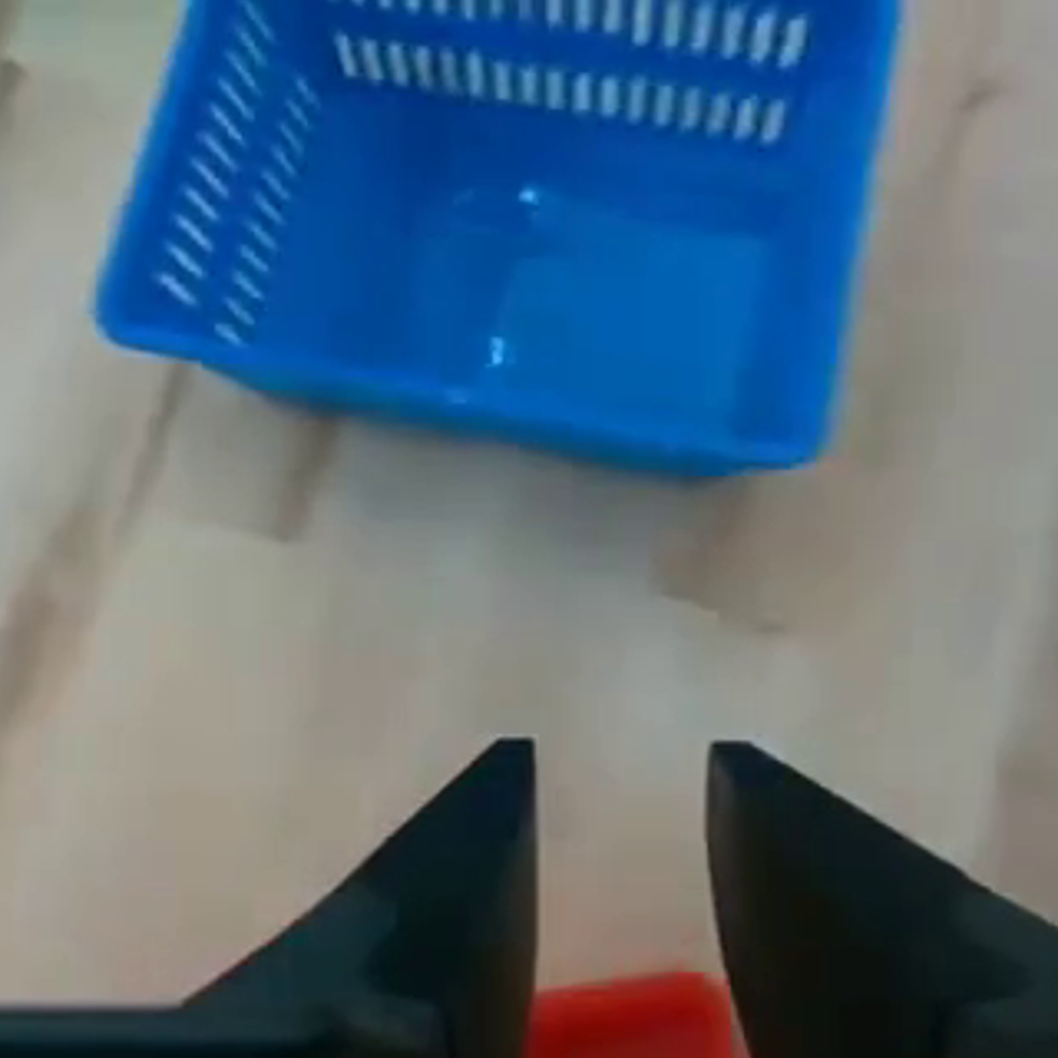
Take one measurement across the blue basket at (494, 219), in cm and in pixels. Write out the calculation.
True span: about 15.0 cm
Edges: (153, 124), (856, 245)
Span in pixels = sqrt((856 - 153)^2 + (245 - 124)^2) = 713 px
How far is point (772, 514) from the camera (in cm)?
26.4
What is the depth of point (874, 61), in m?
0.217
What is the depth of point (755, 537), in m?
0.263
